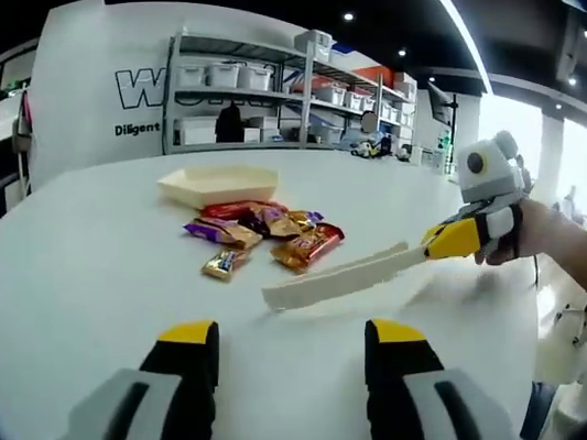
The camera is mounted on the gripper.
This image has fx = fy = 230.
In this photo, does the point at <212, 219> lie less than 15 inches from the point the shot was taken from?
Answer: yes
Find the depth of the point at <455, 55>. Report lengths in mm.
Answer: I'd estimate 2663 millimetres.
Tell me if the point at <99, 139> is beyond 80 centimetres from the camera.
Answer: yes
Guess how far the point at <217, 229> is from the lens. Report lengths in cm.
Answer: Roughly 22.0 centimetres.
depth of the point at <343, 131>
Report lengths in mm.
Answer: It's about 3152 millimetres away.
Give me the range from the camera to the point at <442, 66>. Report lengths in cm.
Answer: Estimated at 328.0 centimetres.
